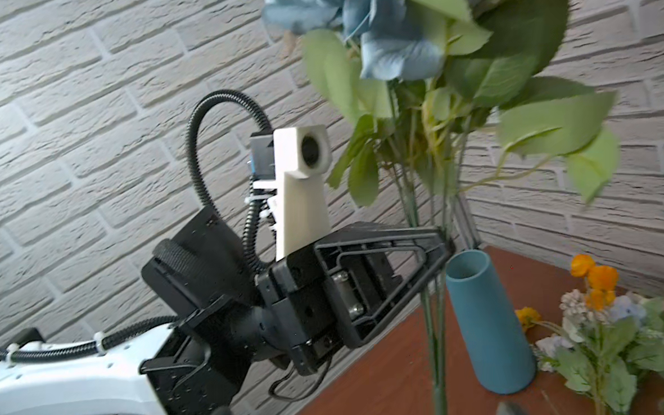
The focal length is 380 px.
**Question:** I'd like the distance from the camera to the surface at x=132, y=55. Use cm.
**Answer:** Roughly 69.5 centimetres from the viewpoint.

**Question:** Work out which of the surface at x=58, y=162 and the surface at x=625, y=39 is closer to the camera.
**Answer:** The surface at x=625, y=39 is nearer.

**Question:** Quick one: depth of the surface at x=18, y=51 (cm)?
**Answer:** 64.3 centimetres or so.

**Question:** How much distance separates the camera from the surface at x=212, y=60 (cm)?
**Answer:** Maybe 74.2 centimetres.

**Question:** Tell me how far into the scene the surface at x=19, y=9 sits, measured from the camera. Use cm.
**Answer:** I'd say 63.8 centimetres.

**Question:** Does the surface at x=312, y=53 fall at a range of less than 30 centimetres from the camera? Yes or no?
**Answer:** yes

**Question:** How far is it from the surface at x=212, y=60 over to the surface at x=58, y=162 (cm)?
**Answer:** Around 30.4 centimetres.

